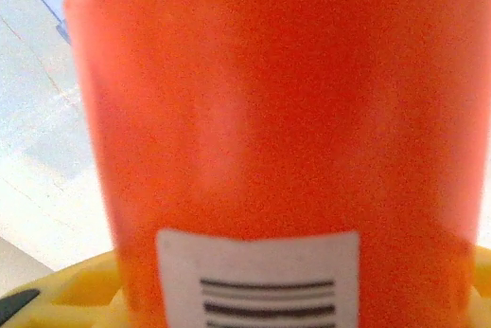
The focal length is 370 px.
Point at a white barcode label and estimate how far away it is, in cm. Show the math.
Position in the image: (290, 285)
Edge pixels: (161, 283), (358, 283)
Size in the image = 358 − 161 = 197 px
True size ≈ 2.7 cm
Distance from the camera = focal length × true size ÷ size in the image = 370 × 2.7 ÷ 197 = 5.1 cm
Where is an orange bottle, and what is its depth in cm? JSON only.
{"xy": [287, 41], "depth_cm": 4.1}
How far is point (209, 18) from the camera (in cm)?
4.1
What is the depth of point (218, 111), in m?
0.04
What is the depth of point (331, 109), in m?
0.04
